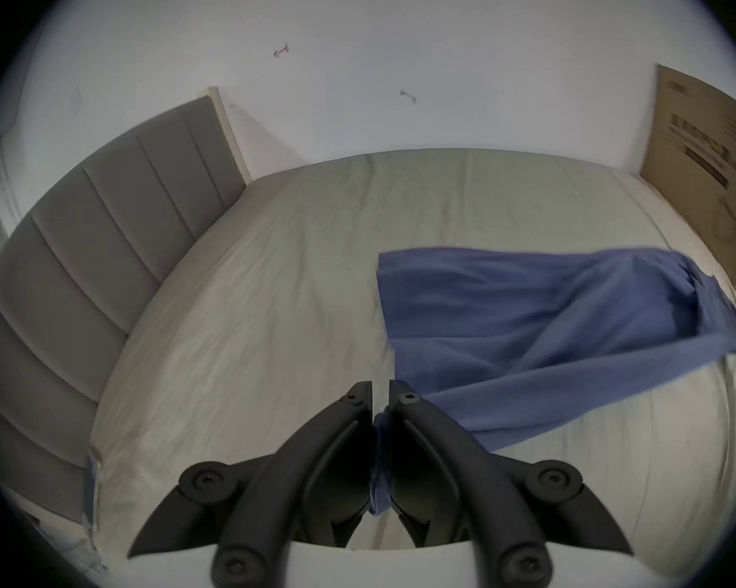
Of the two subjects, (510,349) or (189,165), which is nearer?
(510,349)

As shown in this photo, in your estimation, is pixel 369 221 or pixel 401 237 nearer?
pixel 401 237

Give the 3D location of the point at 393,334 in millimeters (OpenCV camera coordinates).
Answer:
(25, 40, 236)

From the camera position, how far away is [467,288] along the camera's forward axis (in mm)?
233

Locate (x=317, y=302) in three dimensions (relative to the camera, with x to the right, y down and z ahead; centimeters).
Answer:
(-6.1, 1.0, 28.4)

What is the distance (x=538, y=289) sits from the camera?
0.714 feet

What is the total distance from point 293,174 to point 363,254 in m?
0.491

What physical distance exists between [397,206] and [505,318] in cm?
27.1

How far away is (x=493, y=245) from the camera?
0.291 meters

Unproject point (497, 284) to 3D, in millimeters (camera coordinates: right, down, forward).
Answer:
(136, -10, 231)

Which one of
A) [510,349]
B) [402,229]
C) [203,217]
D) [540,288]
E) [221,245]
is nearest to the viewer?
[510,349]

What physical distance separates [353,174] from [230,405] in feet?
1.753

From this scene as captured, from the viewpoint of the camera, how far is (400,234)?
34.0 cm

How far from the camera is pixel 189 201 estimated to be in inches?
19.23

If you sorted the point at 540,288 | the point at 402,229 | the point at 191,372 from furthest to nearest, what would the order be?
the point at 402,229 > the point at 191,372 > the point at 540,288

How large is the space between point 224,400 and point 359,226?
1.008 feet

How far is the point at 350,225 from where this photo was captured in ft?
1.249

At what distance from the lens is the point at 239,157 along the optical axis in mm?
660

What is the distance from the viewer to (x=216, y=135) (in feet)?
1.747

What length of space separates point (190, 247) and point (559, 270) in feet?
2.474

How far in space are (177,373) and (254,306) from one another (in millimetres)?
151

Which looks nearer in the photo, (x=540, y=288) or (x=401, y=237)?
(x=540, y=288)

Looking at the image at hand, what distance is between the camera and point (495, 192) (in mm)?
380
